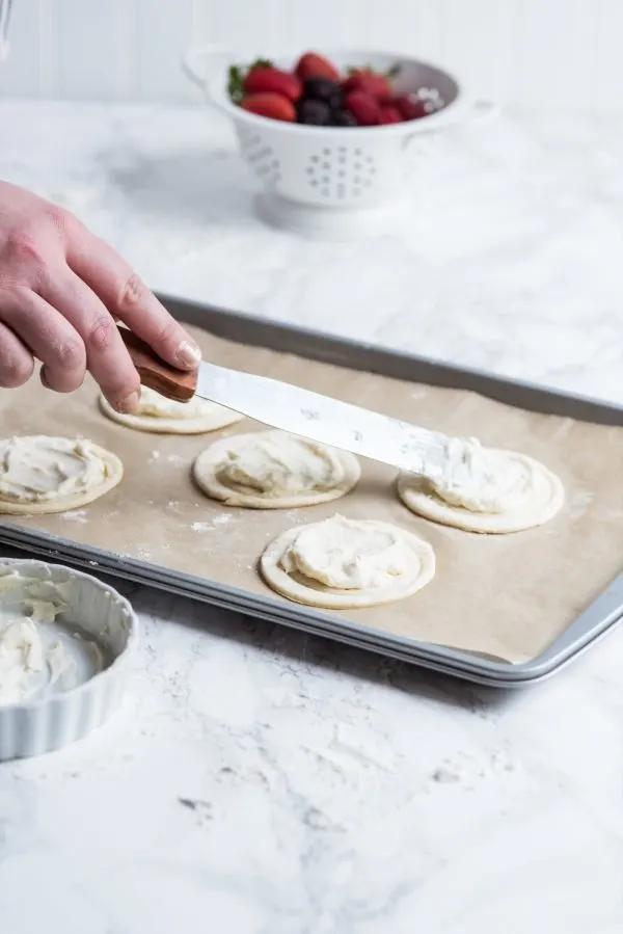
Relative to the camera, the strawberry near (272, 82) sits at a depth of 4.6 ft.
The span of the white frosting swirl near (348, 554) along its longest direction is 0.2 ft.
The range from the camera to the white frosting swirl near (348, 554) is 3.4 ft.
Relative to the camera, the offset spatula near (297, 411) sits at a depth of 3.5 ft.
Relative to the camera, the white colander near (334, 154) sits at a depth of 4.5 ft.
